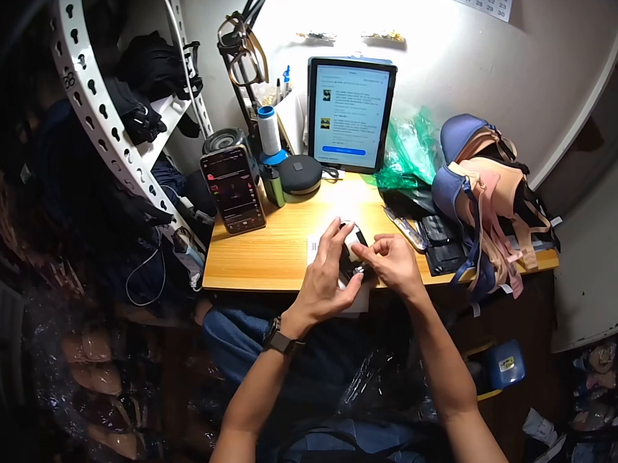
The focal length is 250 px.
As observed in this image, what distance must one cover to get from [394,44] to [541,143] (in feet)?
1.980

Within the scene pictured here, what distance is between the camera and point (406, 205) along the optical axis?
453 millimetres

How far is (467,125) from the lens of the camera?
0.398 meters

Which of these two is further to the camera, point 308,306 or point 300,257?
point 300,257

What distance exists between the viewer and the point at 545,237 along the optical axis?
368mm

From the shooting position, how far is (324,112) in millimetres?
438

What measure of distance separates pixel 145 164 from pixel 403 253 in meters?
0.390

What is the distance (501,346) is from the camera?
50.7 centimetres

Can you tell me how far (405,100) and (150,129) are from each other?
20.05 inches

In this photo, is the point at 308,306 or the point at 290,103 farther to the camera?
the point at 290,103

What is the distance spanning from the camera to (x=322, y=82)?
394mm

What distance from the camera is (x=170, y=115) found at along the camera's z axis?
13.57 inches

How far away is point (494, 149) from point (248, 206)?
1.739ft

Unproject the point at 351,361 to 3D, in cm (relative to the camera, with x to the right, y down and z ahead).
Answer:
(8.3, 26.8, 44.8)

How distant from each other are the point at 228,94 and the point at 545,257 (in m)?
0.853

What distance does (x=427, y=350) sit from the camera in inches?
10.58

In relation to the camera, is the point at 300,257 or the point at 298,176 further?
the point at 298,176

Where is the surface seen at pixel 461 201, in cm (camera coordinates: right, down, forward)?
(25.8, -5.2, 35.5)

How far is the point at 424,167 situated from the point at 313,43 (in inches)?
13.62

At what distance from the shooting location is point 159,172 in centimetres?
57.6

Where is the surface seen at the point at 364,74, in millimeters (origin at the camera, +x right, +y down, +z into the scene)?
(92, -285, 369)
